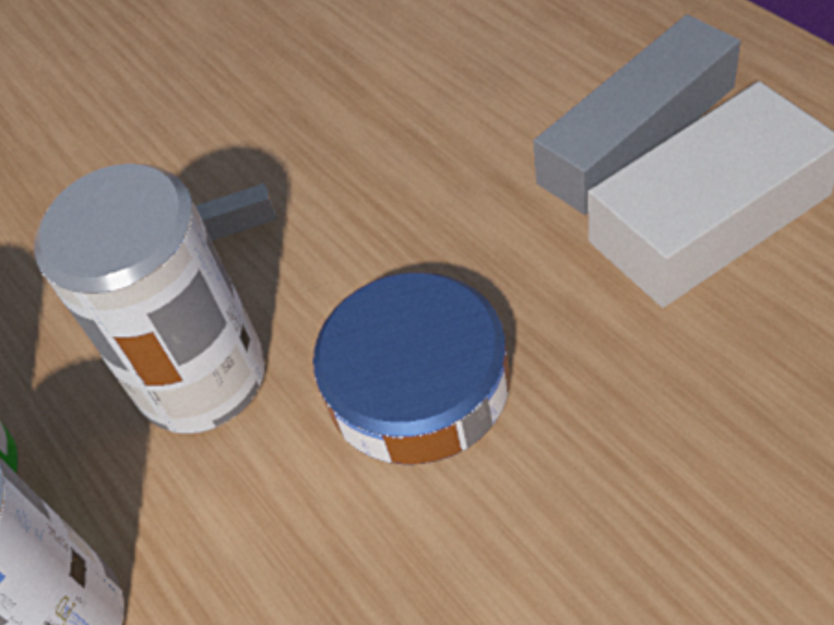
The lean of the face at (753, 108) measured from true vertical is 90°.
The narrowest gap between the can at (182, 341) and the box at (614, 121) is 16.3cm.
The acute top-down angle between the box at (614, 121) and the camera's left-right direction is 43°.
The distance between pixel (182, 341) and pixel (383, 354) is 8.8cm.
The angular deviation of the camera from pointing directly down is 36°.
